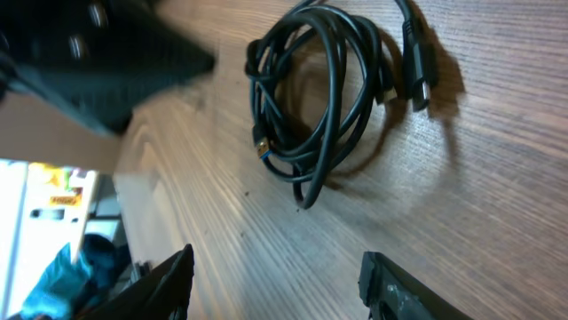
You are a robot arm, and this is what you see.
Operator: Quick one: lateral offset from the jaws to the plug near (x=419, y=56)? [cm] Leave out the unit. Positive means left.
Robot: -6.6
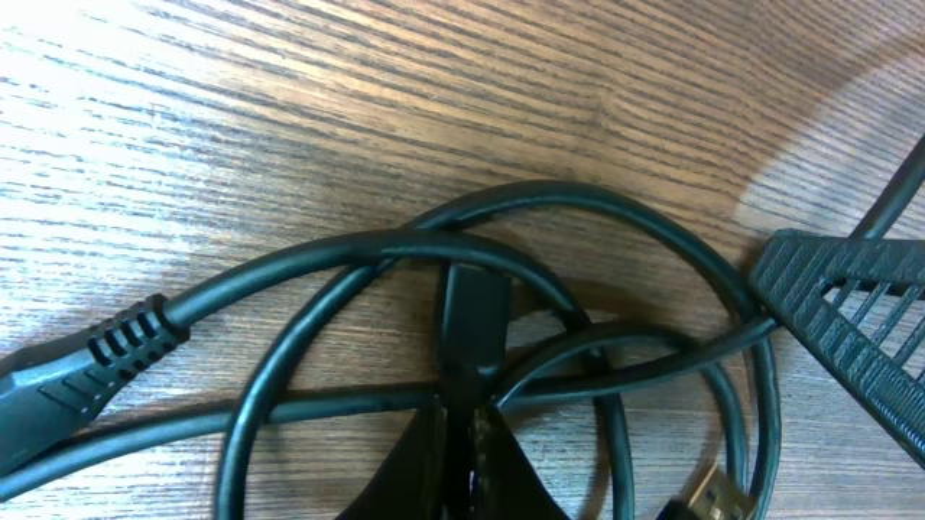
Operator: Quick one: lateral offset from the jaws to the plug near (x=65, y=374)? [cm] Leave out the unit. Count left as positive.
Robot: 6.4
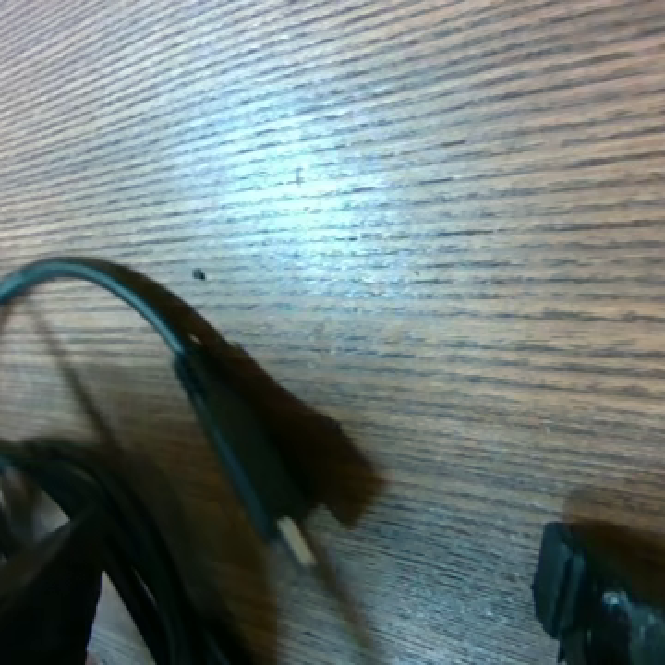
Operator: Quick one: lateral offset from the jaws to the plug? [cm] Leave out the unit. Count left as positive.
Robot: 1.2
